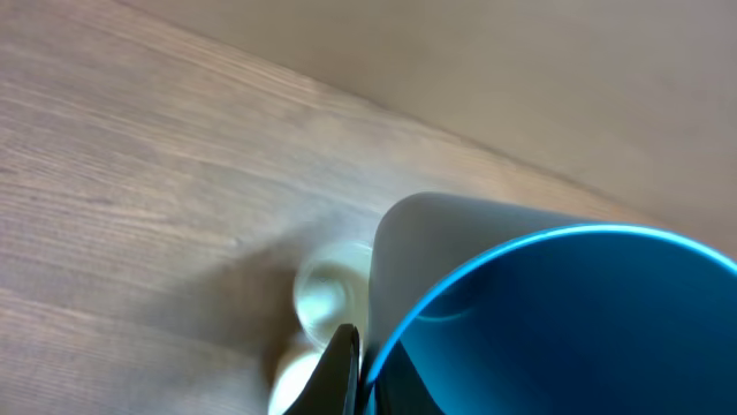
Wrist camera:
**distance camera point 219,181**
465 mm

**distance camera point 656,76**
394 mm

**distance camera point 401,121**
559 mm

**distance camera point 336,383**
65 mm

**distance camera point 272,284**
455 mm

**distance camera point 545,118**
498 mm

